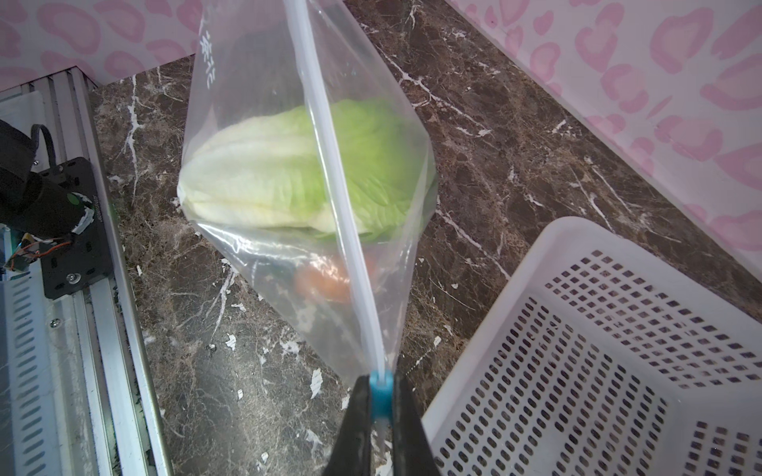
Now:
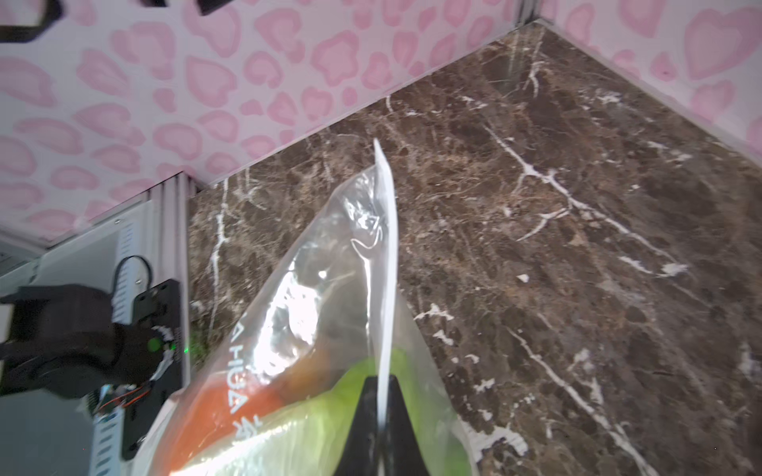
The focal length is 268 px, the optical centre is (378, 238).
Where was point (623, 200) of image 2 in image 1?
[461, 95]
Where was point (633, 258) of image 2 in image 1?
[463, 128]
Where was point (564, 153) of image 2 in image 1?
[429, 67]
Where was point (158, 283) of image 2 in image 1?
[63, 161]
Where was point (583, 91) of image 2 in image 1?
[444, 28]
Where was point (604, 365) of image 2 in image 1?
[442, 184]
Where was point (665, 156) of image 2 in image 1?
[486, 71]
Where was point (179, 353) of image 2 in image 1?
[100, 214]
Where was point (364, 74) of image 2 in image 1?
out of view
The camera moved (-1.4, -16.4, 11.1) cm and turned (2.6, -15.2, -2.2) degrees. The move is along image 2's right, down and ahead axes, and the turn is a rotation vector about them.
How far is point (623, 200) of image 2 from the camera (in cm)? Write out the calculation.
Same point in image 1: (461, 95)
Lens distortion: small, but non-square pixels can throw off triangulation
Estimated depth ≈ 31.4 cm
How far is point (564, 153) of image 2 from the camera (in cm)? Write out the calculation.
Same point in image 1: (429, 67)
Lens distortion: small, but non-square pixels can throw off triangulation
Estimated depth ≈ 35.7 cm
